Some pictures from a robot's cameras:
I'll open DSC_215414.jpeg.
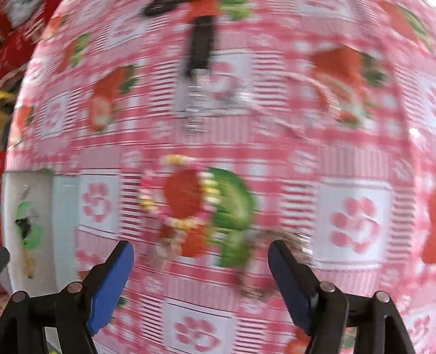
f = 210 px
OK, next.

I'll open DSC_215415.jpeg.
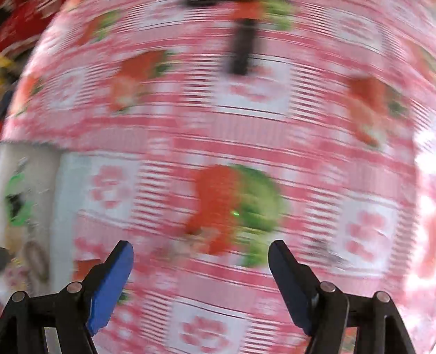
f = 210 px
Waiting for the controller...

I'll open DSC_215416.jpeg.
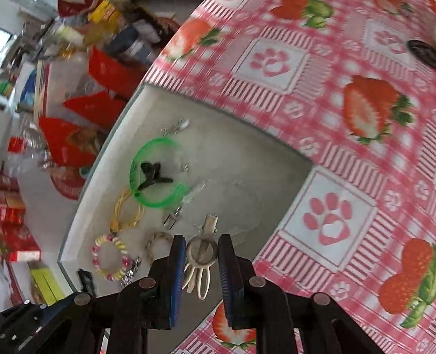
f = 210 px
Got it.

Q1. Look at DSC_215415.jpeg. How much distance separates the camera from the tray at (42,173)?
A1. around 8.3 in

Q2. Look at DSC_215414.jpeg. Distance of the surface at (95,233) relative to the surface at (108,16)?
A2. around 13.5 in

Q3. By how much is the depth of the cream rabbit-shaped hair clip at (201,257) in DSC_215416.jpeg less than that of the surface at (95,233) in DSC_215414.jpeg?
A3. 3.2 in

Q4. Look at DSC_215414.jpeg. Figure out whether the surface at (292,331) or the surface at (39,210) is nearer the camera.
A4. the surface at (292,331)

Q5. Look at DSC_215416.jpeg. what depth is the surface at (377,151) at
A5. around 6.4 in

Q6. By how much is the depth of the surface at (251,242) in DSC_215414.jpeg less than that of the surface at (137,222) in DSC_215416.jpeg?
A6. 2.5 in

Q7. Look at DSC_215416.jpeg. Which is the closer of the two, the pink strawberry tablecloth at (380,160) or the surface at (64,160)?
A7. the pink strawberry tablecloth at (380,160)

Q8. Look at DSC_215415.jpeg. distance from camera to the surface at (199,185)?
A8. around 7.2 in

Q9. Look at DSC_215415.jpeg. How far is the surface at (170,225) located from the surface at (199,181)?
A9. around 1.8 in

